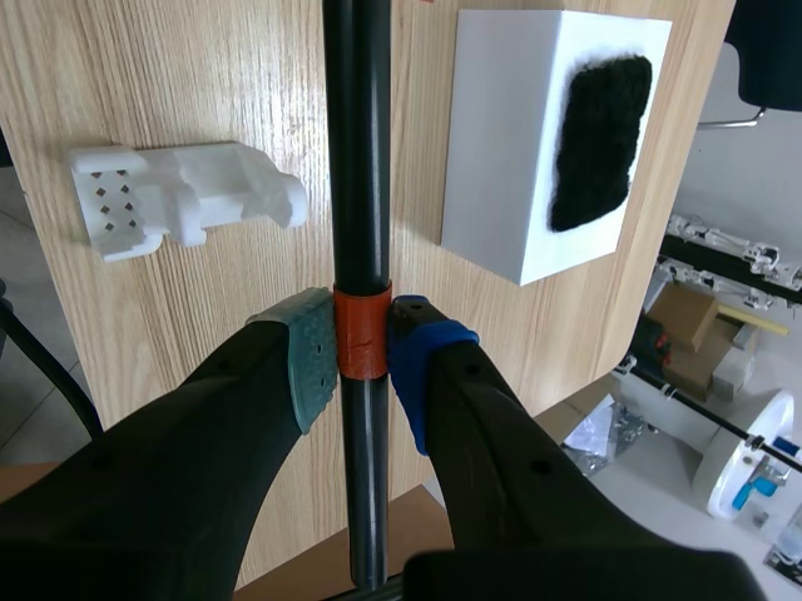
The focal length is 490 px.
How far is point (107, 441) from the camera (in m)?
0.066
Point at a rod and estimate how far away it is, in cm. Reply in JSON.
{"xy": [356, 150], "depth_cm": 9.9}
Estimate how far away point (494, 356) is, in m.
0.474
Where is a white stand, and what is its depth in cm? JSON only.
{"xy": [183, 198], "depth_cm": 19.5}
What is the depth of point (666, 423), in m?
2.001
